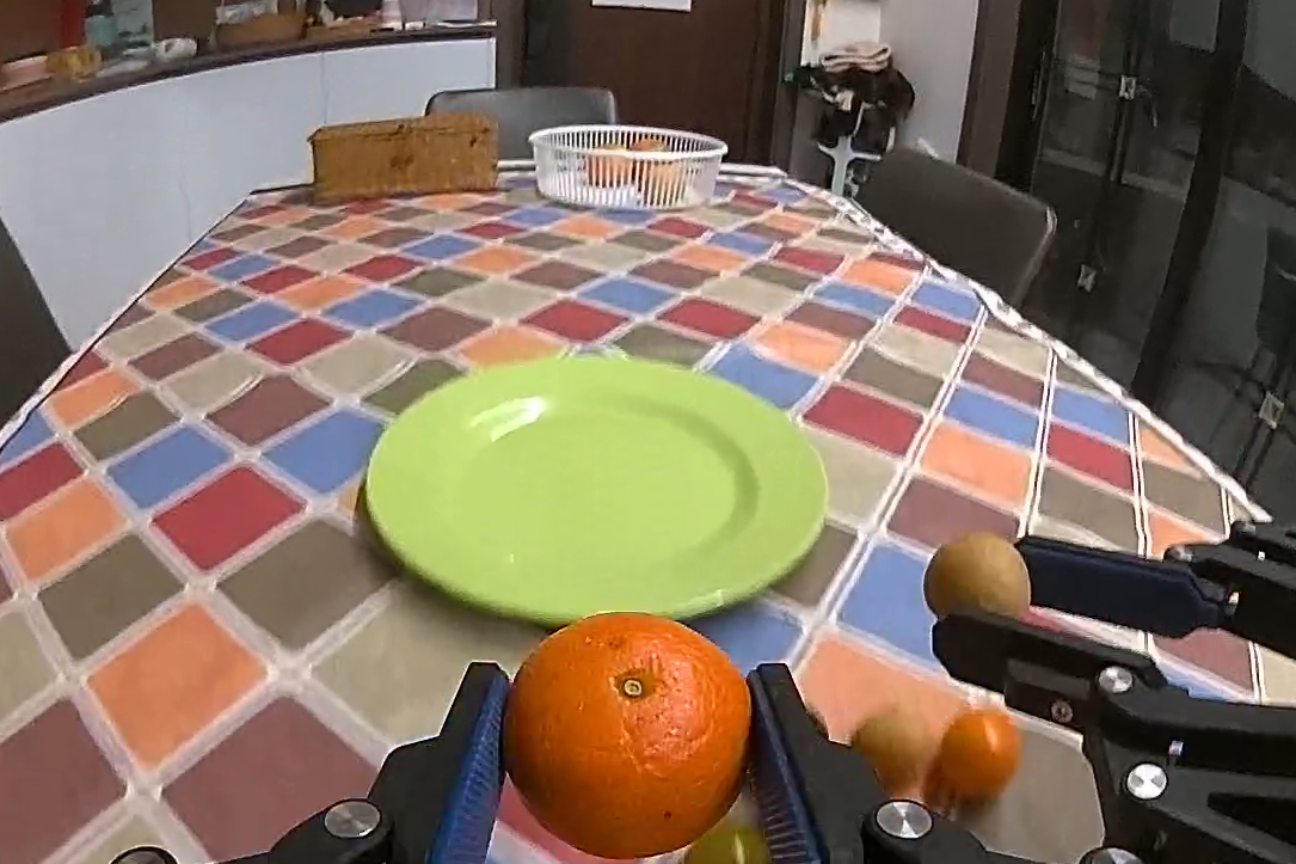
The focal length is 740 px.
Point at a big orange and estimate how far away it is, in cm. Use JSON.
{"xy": [624, 731], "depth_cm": 9.8}
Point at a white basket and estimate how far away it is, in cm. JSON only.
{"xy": [584, 165], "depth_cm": 83.6}
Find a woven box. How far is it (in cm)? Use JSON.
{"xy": [431, 154], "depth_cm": 88.4}
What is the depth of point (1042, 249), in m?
0.651
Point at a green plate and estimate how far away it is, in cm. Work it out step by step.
Location: (558, 489)
Endpoints: (367, 503), (824, 473)
Size in pixels = √((824 - 367)² + (503 - 473)²) = 458 px
Physical size ≈ 21.8 cm
Distance from the camera = focal length · physical size / size in pixels = 740 · 21.8 / 458 = 35.2 cm
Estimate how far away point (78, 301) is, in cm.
114.3
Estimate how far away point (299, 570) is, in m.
0.307
